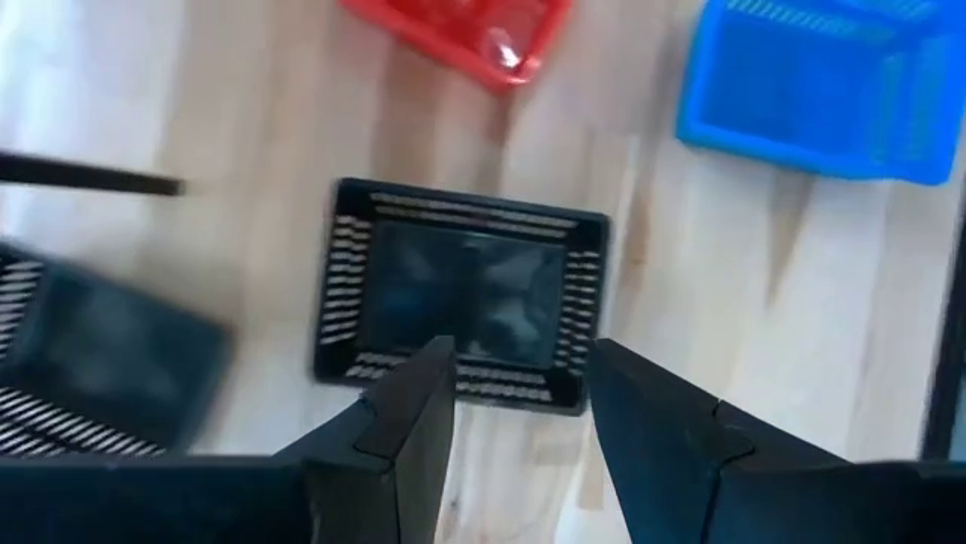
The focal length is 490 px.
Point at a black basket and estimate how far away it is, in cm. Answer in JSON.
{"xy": [477, 269], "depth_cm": 32.5}
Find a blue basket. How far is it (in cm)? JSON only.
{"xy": [826, 77], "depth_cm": 33.3}
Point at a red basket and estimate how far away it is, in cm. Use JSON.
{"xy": [488, 37], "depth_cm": 32.6}
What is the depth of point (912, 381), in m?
0.35
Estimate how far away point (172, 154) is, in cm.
31.7
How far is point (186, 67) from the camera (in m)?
0.32
